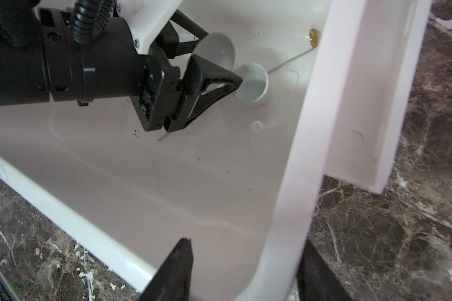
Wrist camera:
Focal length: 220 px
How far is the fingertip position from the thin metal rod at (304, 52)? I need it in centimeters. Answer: 22.4 centimeters
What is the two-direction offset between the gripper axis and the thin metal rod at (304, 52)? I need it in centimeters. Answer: 7.7 centimeters to the right / 4.0 centimeters up
